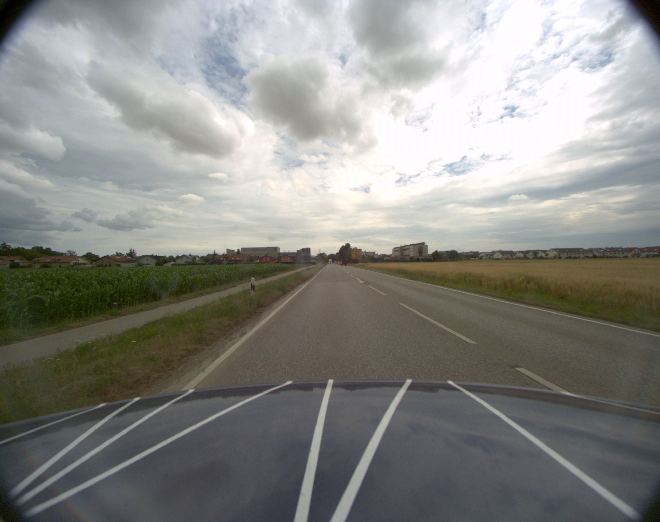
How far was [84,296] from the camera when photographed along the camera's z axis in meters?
8.30

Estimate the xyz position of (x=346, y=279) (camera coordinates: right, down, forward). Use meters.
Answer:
(1.39, 1.41, 20.85)

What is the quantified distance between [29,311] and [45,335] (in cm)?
165

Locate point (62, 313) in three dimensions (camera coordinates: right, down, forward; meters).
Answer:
(-8.97, 1.67, 7.72)

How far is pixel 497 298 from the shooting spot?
31.8 ft

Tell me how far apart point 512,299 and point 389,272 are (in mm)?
19825

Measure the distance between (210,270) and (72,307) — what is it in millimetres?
11184

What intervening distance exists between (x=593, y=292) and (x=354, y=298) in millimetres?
7921

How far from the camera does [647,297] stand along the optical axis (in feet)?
20.3

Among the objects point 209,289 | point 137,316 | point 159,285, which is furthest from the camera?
point 209,289

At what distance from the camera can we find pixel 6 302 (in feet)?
23.0

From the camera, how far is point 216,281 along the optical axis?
18245 mm

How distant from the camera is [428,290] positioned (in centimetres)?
1263

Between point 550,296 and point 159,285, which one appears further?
point 159,285

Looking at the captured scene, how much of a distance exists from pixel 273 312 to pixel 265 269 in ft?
84.1

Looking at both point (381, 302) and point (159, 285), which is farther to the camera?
point (159, 285)

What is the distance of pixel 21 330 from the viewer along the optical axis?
6.87 meters

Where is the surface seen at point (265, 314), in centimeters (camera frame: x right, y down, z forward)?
(-211, 165, 748)

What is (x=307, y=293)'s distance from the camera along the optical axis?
12158 millimetres

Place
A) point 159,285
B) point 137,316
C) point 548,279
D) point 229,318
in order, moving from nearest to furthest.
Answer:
point 229,318 → point 137,316 → point 548,279 → point 159,285

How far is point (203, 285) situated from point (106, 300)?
7.05 m

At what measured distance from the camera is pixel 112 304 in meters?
9.45

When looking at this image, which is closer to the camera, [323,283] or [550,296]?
[550,296]
